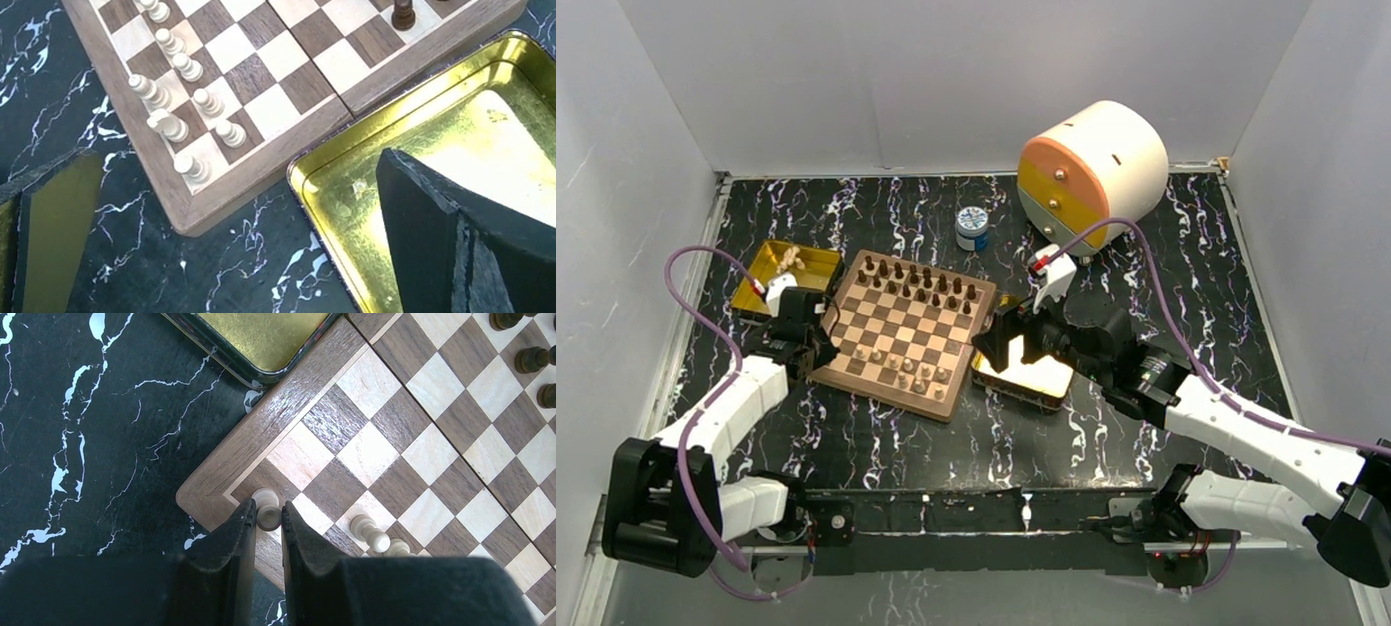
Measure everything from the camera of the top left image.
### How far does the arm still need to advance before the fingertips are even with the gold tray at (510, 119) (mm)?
It's 114 mm.

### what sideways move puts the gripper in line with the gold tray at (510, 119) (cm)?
It's 17.1 cm to the right.

